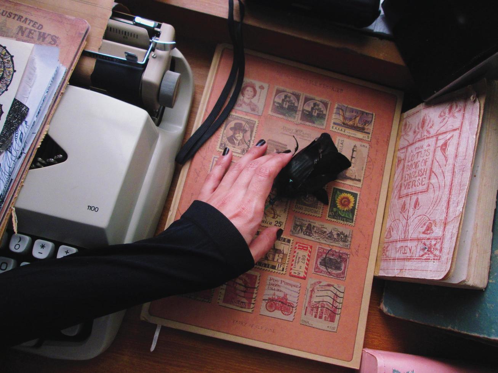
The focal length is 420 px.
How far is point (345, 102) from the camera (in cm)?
45.5
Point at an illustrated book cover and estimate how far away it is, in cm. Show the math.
Location: (313, 232)
Edges: (281, 351), (313, 68)
Span in pixels = √((313 - 281)² + (351 - 68)²) = 285 px
True span ≈ 29.7 cm
Distance = focal length · true span / span in pixels = 420 · 29.7 / 285 = 43.8 cm
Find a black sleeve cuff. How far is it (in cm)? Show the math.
Location: (221, 235)
Edges: (192, 202), (251, 267)
Span in pixels = √((251 - 192)² + (267 - 202)²) = 88 px
True span ≈ 7.8 cm
Distance = focal length · true span / span in pixels = 420 · 7.8 / 88 = 37.2 cm
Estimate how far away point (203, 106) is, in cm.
44.0
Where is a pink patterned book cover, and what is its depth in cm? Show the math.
Location: (429, 188)
Edges: (408, 276), (453, 97)
Span in pixels = √((453 - 408)² + (276 - 97)²) = 185 px
True span ≈ 17.4 cm
Distance = focal length · true span / span in pixels = 420 · 17.4 / 185 = 39.5 cm
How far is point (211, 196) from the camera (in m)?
0.403
